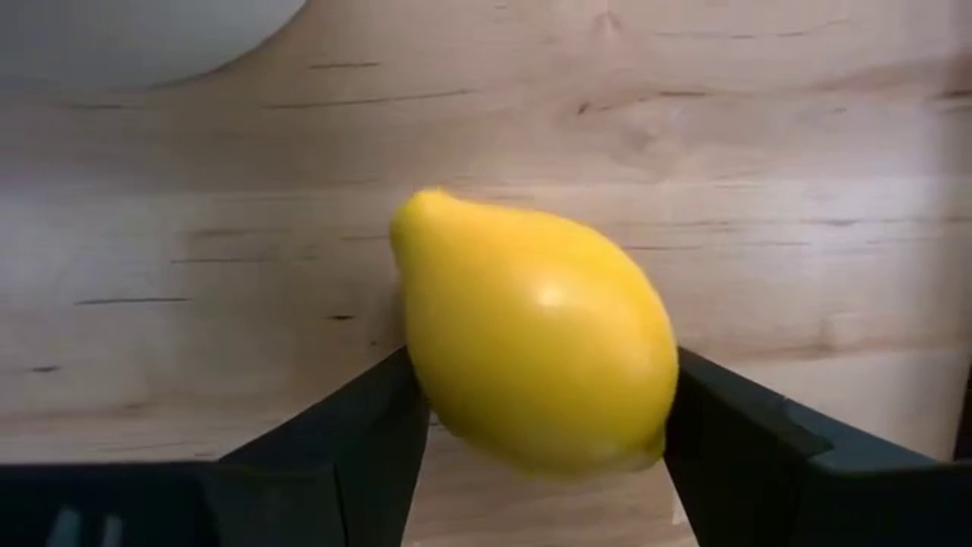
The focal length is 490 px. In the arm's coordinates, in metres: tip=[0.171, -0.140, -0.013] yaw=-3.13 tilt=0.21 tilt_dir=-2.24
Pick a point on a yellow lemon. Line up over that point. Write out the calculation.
Yellow lemon: pixel (532, 335)
Where the gripper would land: (543, 359)
Gap right in the image ≈ -0.010 m
Gap up in the image ≈ 0.018 m
Image right, in the arm's axes = (cos(yaw), sin(yaw)) = (cos(-3.13), sin(-3.13)) = (-1.000, -0.012)
Image up, in the arm's axes = (-sin(yaw), cos(yaw)) = (0.012, -1.000)
Move = gap right × image right + gap up × image up = -0.010 × (-1.000, -0.012) + 0.018 × (0.012, -1.000) = (0.010, -0.018) m
Goal = tip + move = (0.171, -0.140) + (0.010, -0.018) = (0.181, -0.158) m
Length of the move = √(0.010² + (-0.018)²) = 0.021 m
Lined up already (within 0.02 m)? 0.021 ≥ 0.02, so no
